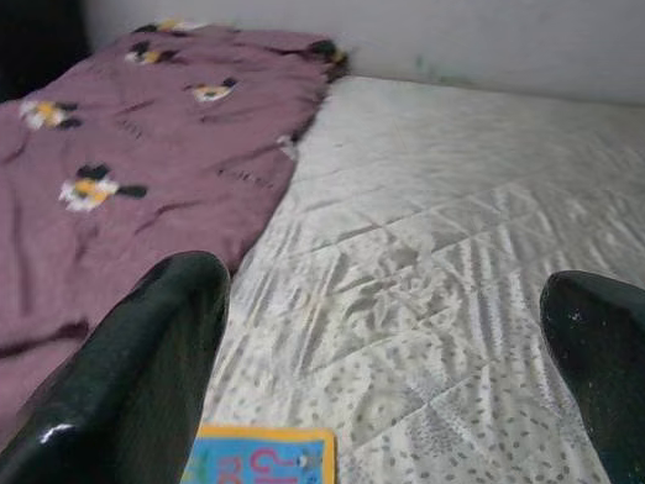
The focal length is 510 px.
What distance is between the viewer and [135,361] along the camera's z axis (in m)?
0.065

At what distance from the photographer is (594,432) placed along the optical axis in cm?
8.0

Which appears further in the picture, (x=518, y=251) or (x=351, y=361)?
(x=518, y=251)

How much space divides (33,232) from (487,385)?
62.8 centimetres

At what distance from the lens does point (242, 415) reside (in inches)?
19.66

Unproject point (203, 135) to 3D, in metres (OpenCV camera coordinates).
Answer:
(-0.231, -0.207, 0.990)

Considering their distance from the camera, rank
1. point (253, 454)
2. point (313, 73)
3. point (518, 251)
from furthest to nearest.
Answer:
1. point (313, 73)
2. point (518, 251)
3. point (253, 454)

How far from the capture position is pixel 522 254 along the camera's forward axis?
0.740 meters

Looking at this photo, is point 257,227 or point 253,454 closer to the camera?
point 253,454

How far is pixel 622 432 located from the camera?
0.236ft

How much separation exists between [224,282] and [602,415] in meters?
0.071

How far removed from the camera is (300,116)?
3.579 ft

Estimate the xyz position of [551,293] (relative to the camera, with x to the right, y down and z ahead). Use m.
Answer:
(0.046, 0.010, 0.097)

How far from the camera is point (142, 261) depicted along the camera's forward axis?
0.659 meters

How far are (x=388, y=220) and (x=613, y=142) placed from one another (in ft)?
2.247

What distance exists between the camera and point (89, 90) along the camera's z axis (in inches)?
45.10

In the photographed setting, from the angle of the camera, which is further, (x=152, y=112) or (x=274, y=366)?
(x=152, y=112)

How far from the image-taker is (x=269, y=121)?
41.17 inches

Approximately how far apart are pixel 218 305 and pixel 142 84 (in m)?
1.223

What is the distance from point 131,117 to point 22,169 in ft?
0.818

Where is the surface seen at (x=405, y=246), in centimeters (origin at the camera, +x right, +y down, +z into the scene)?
(12.6, 0.7, 74.7)

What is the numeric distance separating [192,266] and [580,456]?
50.3 cm

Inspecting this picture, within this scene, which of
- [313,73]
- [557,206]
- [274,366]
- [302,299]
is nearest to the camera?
[274,366]
